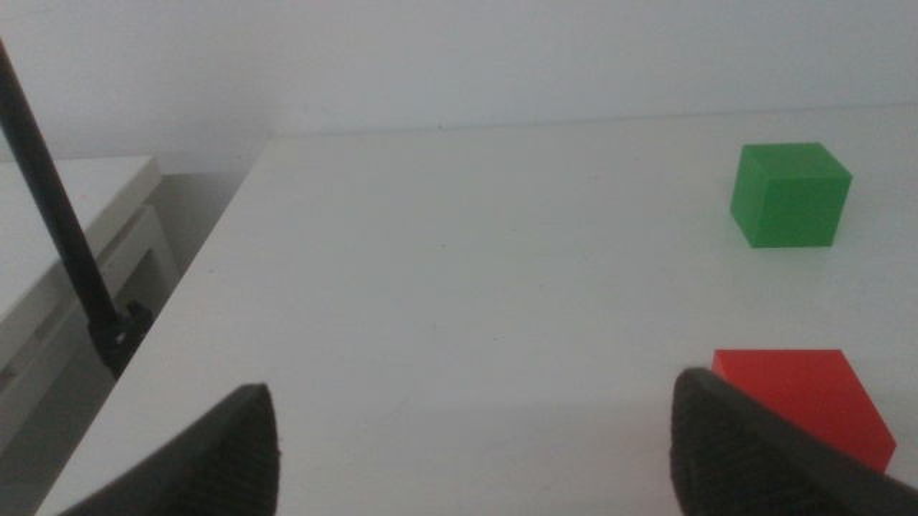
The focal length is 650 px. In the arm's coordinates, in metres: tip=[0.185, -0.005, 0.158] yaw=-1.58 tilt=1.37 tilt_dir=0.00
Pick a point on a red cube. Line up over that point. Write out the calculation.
Red cube: at (803, 402)
Spot straight below the gripper: below the picture
Error right in the picture ≈ 0.127 m
Error up in the picture ≈ 0.101 m
Picture right, in the arm's axes = (cos(yaw), sin(yaw)) = (cos(-1.58), sin(-1.58)) = (-0.009, -1.000)
Picture up, in the arm's axes = (-sin(yaw), cos(yaw)) = (1.000, -0.009)
Move = error right × picture right + error up × picture up = 0.127 × (-0.009, -1.000) + 0.101 × (1.000, -0.009) = (0.100, -0.128) m
New position = tip + move = (0.185, -0.005) + (0.100, -0.128) = (0.285, -0.133) m
Distance to move = √(0.100² + (-0.128)²) = 0.162 m
Lined up to begin with (within 0.02 m)? 0.162 ≥ 0.02, so no
